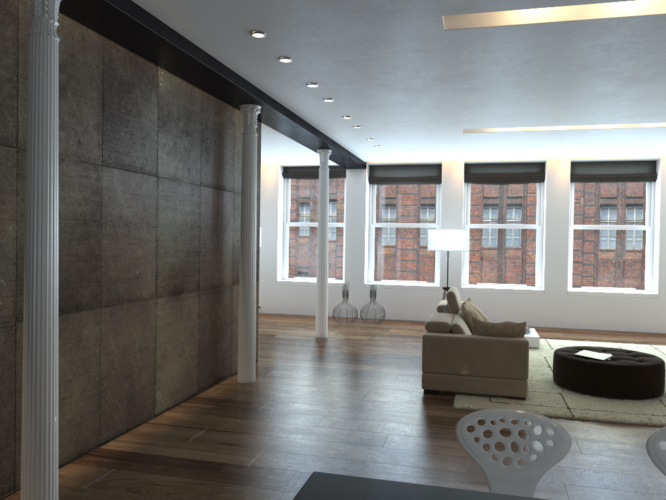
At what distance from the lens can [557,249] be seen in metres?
10.3

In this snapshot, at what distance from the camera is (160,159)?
4.81 meters

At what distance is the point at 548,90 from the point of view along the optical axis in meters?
5.61

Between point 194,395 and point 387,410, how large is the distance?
1.83 m

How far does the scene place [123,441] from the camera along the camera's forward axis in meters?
4.24

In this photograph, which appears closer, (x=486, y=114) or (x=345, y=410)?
(x=345, y=410)

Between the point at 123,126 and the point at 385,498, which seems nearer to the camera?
the point at 385,498

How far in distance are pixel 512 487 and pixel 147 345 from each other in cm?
329

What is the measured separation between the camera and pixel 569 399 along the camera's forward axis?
553 cm

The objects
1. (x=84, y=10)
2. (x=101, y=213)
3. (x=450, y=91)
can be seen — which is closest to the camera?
(x=84, y=10)

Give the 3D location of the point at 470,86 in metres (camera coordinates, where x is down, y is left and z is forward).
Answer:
(-1.56, -1.32, 5.52)

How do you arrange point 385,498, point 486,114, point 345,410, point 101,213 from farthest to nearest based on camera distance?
point 486,114, point 345,410, point 101,213, point 385,498

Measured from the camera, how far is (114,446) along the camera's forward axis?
4.13 meters

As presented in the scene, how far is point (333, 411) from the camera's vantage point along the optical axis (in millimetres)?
5083

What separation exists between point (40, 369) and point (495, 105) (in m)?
5.08

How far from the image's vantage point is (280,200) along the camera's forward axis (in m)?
11.7

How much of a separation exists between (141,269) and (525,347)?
3.53 m

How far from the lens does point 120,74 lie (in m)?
4.26

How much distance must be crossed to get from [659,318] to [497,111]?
5.71m

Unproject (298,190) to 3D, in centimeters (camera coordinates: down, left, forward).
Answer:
(-122, 70, 1185)

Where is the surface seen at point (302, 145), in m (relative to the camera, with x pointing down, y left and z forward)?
(-1.65, 0.49, 9.13)

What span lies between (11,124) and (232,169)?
3012mm

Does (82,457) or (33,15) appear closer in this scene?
(33,15)
